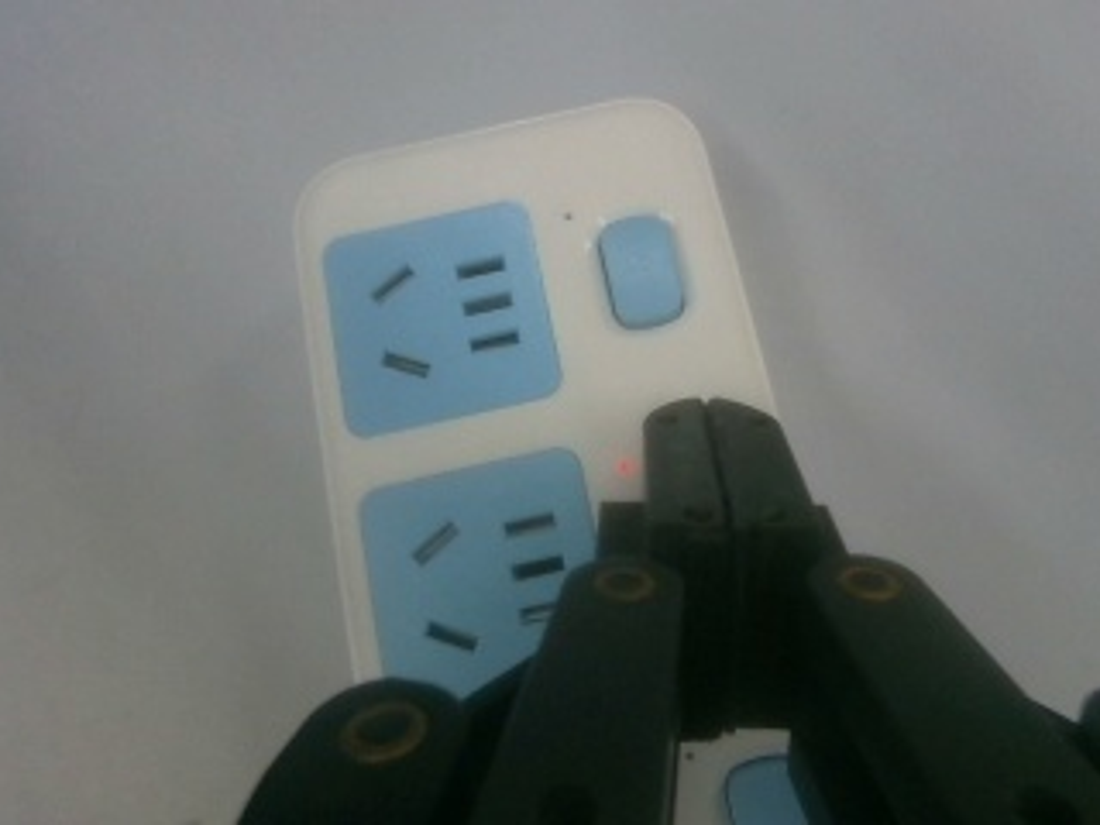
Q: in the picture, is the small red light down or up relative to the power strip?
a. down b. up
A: a.
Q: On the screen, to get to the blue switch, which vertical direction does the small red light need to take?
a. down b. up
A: b.
